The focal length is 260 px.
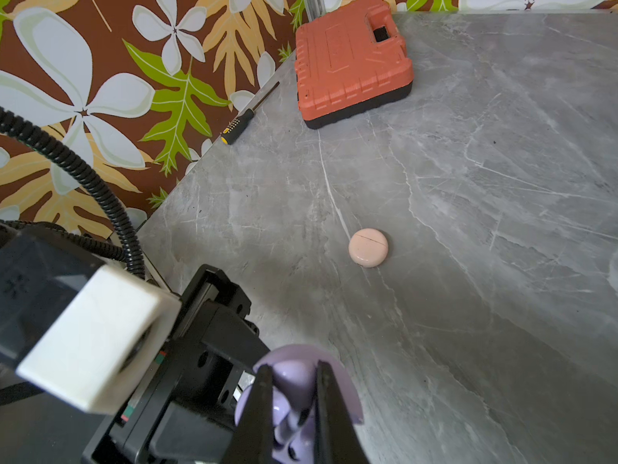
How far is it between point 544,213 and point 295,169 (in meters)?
0.340

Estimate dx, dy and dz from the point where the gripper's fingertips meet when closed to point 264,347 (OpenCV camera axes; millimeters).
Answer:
(-16, 6, 41)

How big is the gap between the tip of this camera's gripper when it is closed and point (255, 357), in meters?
0.044

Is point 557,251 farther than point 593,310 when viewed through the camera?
Yes

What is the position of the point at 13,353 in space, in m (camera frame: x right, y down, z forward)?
(-0.071, 0.027, 0.056)

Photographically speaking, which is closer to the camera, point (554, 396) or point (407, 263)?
point (554, 396)

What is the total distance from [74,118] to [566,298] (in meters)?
0.733

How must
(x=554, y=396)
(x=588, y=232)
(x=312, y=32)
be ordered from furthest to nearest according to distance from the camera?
(x=312, y=32), (x=588, y=232), (x=554, y=396)

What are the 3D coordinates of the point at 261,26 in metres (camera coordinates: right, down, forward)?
(-0.121, -0.474, 0.636)

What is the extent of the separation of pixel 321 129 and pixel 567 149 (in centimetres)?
33.9

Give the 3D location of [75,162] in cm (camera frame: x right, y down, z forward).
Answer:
(-11.9, -3.3, 12.2)

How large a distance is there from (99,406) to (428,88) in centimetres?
54.0

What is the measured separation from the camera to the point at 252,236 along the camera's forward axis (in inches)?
17.10

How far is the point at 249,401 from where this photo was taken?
0.075 meters

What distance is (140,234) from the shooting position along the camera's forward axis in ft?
1.742

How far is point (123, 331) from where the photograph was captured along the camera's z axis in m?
0.066

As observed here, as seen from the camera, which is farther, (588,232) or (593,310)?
(588,232)

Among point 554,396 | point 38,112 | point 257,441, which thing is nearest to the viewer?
point 257,441

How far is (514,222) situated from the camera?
0.324 m

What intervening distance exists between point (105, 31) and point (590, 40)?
2.465ft

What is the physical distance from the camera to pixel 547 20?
44.4 centimetres

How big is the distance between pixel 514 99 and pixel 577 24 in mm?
158

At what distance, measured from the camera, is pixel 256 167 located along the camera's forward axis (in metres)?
0.507

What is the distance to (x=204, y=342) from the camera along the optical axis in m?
0.128

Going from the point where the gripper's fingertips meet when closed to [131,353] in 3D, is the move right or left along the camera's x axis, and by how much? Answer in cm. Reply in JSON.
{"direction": "left", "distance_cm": 4.6}

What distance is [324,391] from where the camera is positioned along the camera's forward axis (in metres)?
0.079

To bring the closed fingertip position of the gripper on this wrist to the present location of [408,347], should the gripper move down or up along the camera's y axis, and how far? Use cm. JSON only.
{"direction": "down", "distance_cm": 6.9}
